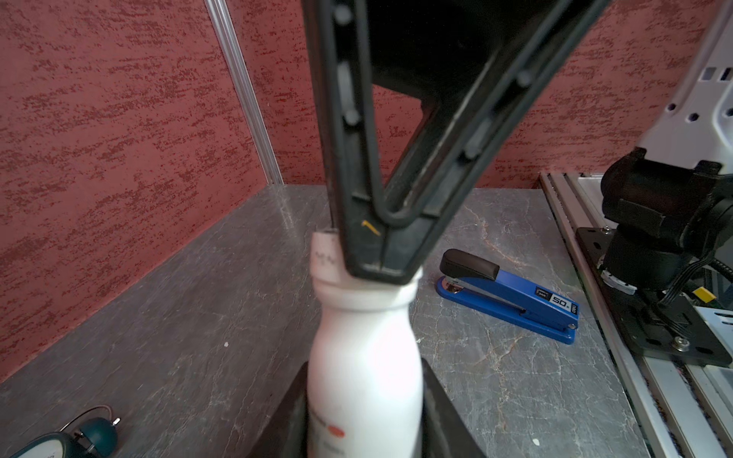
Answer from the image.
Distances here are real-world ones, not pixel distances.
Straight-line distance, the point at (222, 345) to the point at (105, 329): 22 centimeters.
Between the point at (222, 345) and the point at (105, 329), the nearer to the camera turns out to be the point at (222, 345).
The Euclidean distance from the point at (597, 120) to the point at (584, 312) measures 40 centimeters.
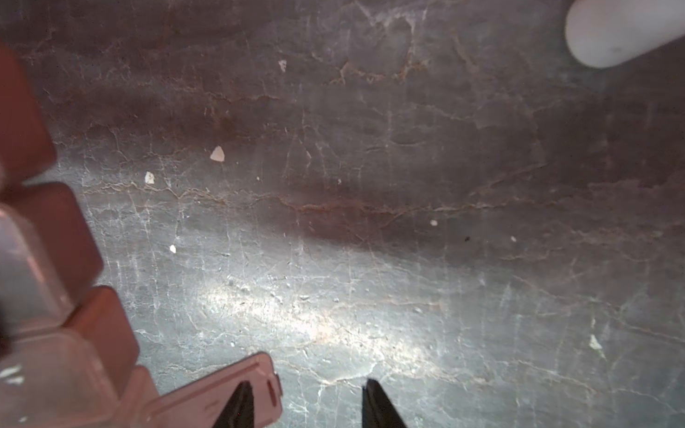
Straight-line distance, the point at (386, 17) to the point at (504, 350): 17 centimeters.
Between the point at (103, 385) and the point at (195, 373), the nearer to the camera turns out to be the point at (103, 385).
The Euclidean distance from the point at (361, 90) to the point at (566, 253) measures 13 centimeters.
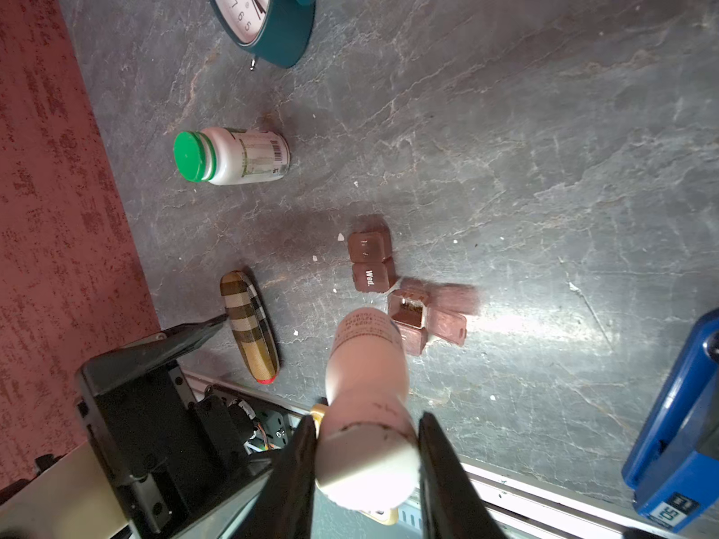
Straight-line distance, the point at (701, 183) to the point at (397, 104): 21 centimeters.
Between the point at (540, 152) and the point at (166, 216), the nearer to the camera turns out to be the point at (540, 152).
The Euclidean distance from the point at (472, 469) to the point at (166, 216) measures 57 centimeters.
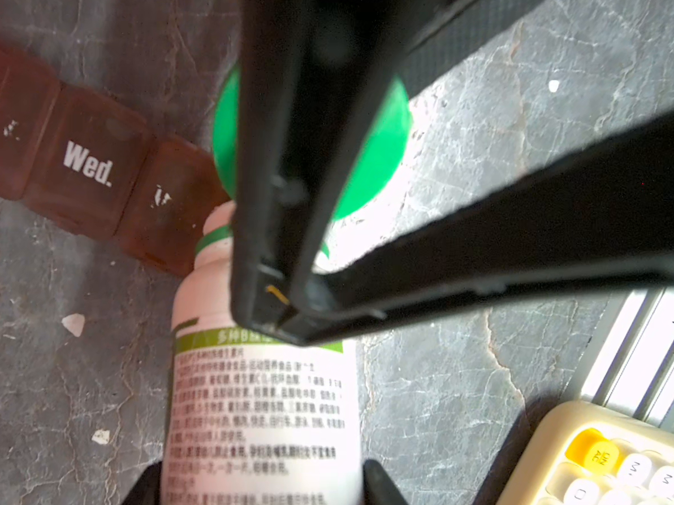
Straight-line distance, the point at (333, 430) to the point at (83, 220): 10 centimeters.
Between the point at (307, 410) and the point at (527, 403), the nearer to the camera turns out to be the point at (307, 410).
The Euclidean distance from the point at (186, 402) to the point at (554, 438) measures 19 centimeters.
